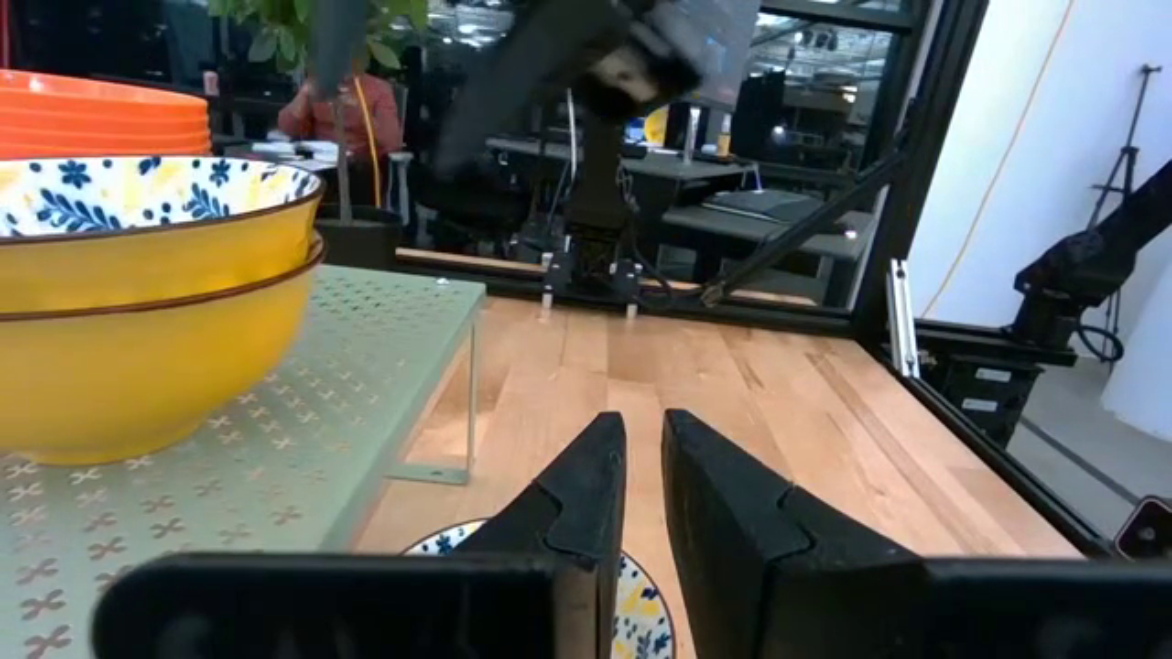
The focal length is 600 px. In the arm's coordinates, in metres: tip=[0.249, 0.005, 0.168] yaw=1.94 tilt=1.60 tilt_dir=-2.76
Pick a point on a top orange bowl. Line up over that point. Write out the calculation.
Top orange bowl: pixel (30, 90)
Going straight down, the gripper lands: below the picture
Offset right in the picture ~ -0.240 m
Offset up in the picture ~ 0.150 m
Picture right, in the arm's axes = (cos(yaw), sin(yaw)) = (cos(1.94), sin(1.94)) = (-0.361, 0.933)
Picture up, in the arm's axes = (-sin(yaw), cos(yaw)) = (-0.933, -0.361)
Move = offset right * picture right + offset up * picture up = -0.240 * (-0.361, 0.933) + 0.150 * (-0.933, -0.361) = (-0.053, -0.278) m
Target = tip + move = (0.249, 0.005) + (-0.053, -0.278) = (0.196, -0.273) m
Distance to move = sqrt((-0.053)**2 + (-0.278)**2) = 0.283 m
Lined up to begin with (within 0.02 m)? 0.283 >= 0.02, so no
